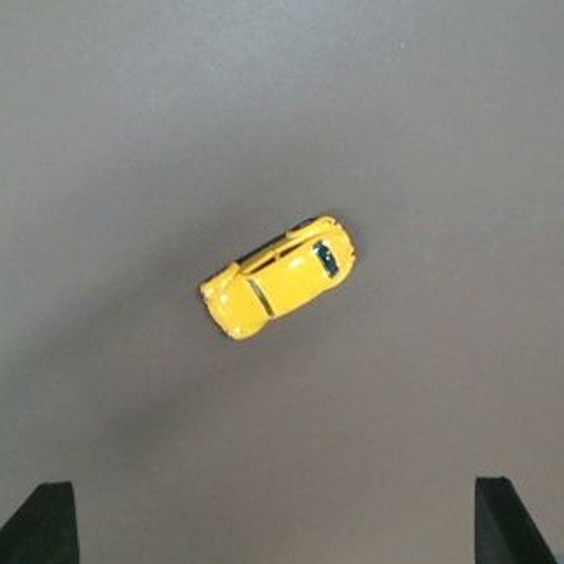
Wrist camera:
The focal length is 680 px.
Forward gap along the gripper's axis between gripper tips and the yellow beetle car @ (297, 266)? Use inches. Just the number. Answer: 11.3
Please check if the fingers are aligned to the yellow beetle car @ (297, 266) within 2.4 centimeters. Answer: yes
